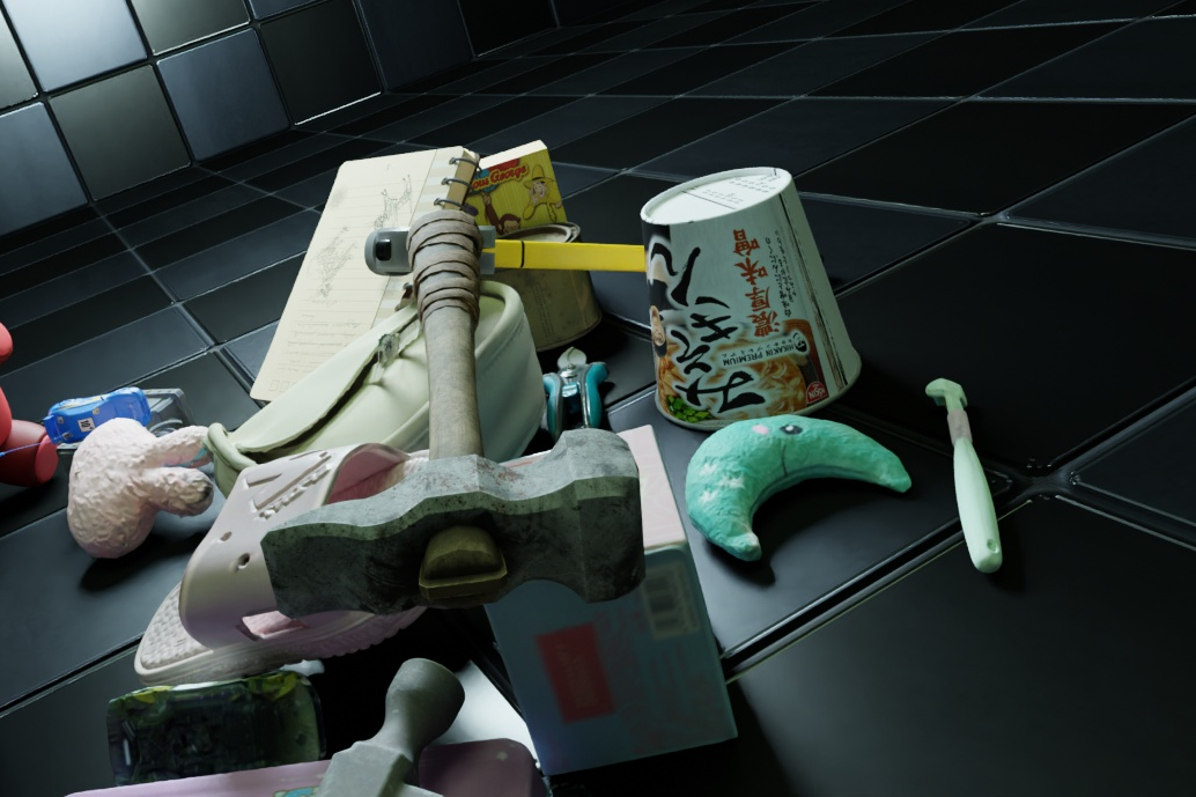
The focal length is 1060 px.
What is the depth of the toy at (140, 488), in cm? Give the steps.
Edges: (68, 487), (213, 487)
Actual span ≈ 9.8 cm
Span in pixels = 213 − 68 = 145 px
Depth = focal length × actual span / span in pixels = 1060 × 9.8 / 145 = 71.6 cm
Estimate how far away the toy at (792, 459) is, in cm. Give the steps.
Edges: (692, 524), (876, 441)
Actual span ≈ 10.0 cm
Span in pixels = √((876 − 692)² + (524 − 441)²) = 202 px
Depth = focal length × actual span / span in pixels = 1060 × 10.0 / 202 = 52.5 cm
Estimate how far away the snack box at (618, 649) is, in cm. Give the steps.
Edges: (620, 432), (717, 742)
Actual span ≈ 13.1 cm
Span in pixels = √((717 − 620)² + (742 − 432)²) = 325 px
Depth = focal length × actual span / span in pixels = 1060 × 13.1 / 325 = 42.7 cm
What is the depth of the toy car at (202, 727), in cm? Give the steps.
Edges: (107, 740), (321, 711)
Actual span ≈ 9.4 cm
Span in pixels = √((321 − 107)² + (740 − 711)²) = 216 px
Depth = focal length × actual span / span in pixels = 1060 × 9.4 / 216 = 46.1 cm
